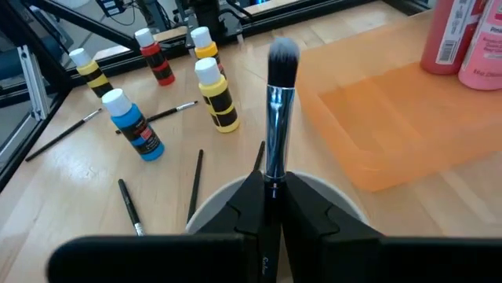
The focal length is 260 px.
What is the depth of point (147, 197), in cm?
30.2
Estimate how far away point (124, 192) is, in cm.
31.1
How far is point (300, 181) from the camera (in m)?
0.094
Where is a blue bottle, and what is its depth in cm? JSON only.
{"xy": [128, 118], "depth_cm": 30.0}
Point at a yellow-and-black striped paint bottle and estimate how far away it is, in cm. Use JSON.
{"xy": [213, 85], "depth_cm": 30.2}
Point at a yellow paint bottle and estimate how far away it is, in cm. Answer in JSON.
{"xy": [206, 49], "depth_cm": 38.0}
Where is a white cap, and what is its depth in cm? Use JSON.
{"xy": [118, 103], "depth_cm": 29.0}
